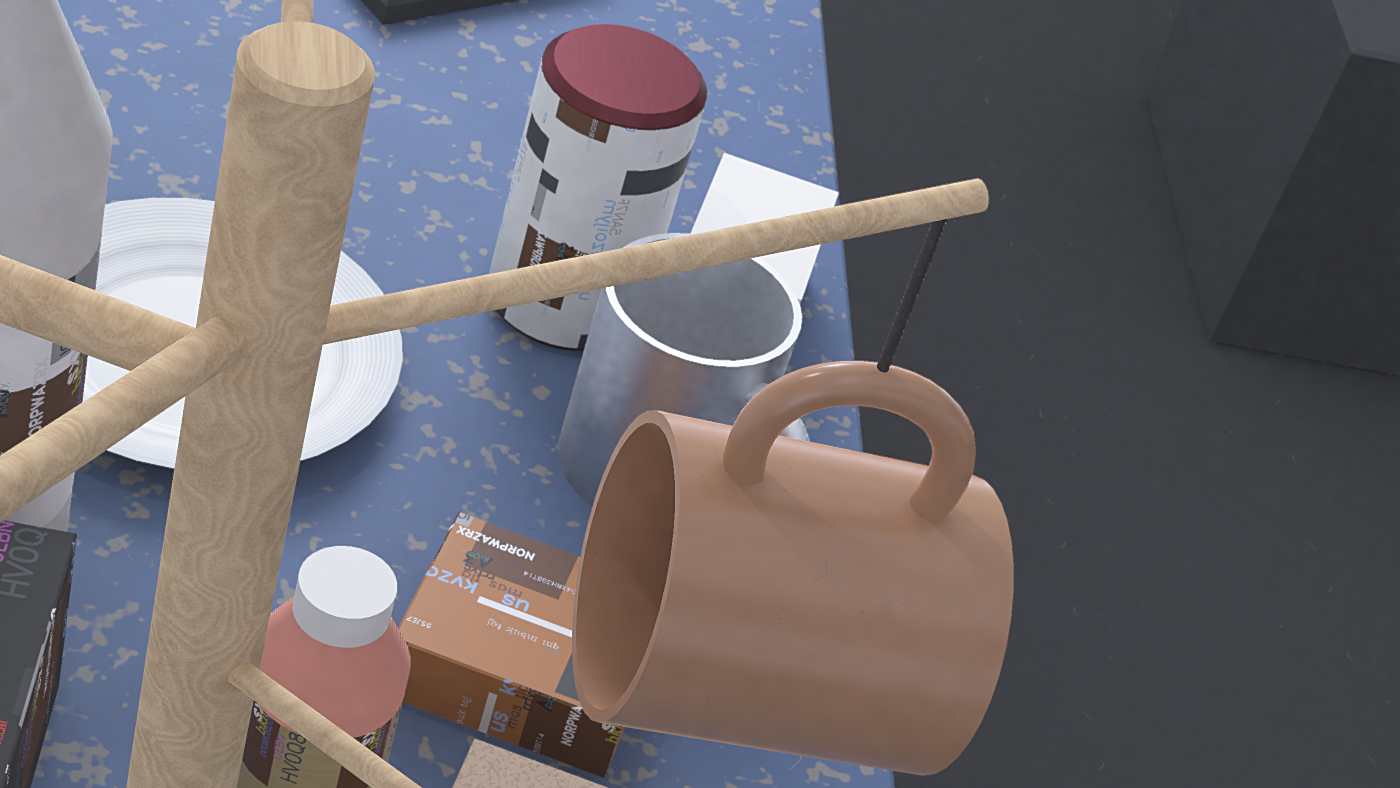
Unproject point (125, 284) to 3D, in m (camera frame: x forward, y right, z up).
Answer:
(1.011, -0.226, 0.043)

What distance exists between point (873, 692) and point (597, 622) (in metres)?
0.079

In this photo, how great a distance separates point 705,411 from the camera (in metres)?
0.945

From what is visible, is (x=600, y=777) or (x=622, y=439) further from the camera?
(x=600, y=777)

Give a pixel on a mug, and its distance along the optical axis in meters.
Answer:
(797, 580), 0.574 meters

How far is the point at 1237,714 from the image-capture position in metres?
2.148

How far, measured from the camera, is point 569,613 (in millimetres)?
902

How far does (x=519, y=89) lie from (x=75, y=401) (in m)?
0.392

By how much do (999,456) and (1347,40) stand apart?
48.9 cm

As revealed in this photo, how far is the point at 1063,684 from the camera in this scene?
6.968 feet

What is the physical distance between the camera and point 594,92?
3.208 ft

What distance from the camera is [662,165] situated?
99.4 cm

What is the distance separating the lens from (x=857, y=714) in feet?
1.929

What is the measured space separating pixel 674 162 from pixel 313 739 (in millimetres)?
520

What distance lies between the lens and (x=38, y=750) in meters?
0.829

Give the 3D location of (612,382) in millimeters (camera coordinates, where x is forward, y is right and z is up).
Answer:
(952, -32, 4)

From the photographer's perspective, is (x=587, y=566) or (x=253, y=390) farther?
(x=587, y=566)

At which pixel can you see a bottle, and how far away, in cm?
[330, 670], 77.7 cm
